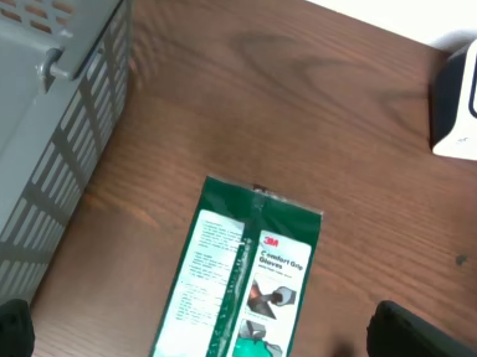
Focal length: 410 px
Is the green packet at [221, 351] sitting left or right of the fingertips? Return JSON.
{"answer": "right"}

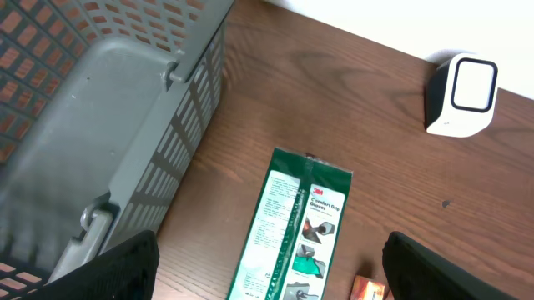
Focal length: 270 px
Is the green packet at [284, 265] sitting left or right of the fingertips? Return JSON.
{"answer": "right"}

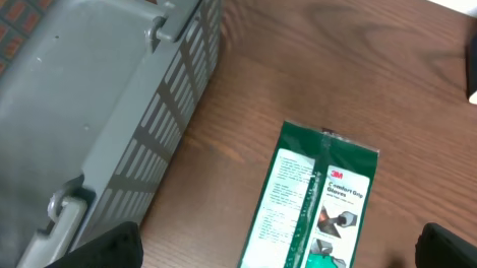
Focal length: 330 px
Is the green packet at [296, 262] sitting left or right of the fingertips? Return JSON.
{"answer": "right"}

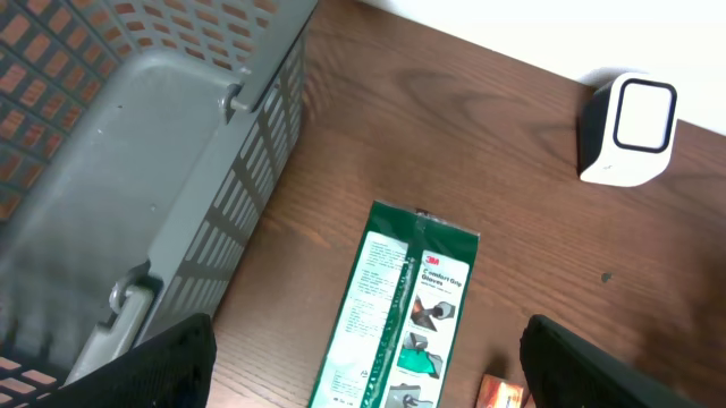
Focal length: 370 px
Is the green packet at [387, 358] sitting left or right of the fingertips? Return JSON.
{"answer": "right"}

